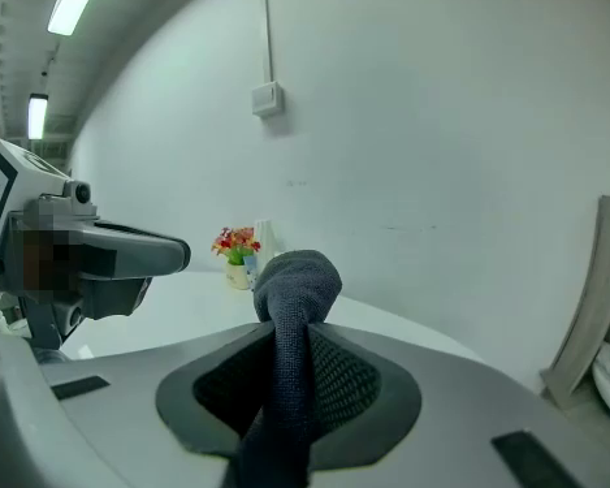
In camera coordinates, the surface at <237, 284> has a depth of 60.3 cm.
Of the surface at <145, 324> and the surface at <138, 146>, the one nearer the lens is the surface at <145, 324>.
The offset in depth of the surface at <324, 175> relative to the surface at <380, 312> is 8.7 cm.
